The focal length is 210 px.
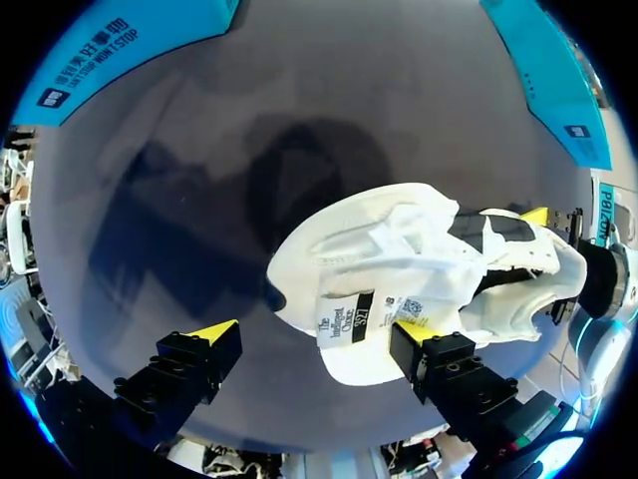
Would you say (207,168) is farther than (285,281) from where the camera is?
Yes

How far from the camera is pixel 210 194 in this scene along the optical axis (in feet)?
0.49

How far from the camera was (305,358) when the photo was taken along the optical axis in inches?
7.52

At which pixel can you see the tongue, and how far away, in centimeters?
[364,317], 10.4 centimeters

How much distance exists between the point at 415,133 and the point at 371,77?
62 mm

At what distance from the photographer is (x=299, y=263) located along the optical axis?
115 mm

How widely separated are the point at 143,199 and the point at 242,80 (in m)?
0.14

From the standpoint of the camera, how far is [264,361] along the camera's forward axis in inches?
7.45

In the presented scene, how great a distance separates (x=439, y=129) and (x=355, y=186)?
10.1 cm

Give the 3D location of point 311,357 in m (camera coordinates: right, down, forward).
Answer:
(-0.006, 0.114, 0.191)

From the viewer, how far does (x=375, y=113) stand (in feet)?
0.47

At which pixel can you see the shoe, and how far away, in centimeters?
(399, 254), 10.4 centimeters

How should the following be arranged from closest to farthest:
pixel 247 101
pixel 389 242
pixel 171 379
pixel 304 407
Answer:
pixel 171 379 → pixel 389 242 → pixel 247 101 → pixel 304 407

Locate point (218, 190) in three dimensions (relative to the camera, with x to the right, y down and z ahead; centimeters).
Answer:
(-7.7, -4.3, 14.8)

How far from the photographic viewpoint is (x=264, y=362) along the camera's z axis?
0.622 feet

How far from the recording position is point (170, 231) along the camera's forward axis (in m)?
0.15

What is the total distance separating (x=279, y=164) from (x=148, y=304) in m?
0.20

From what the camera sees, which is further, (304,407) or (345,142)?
(304,407)

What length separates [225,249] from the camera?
0.16 m
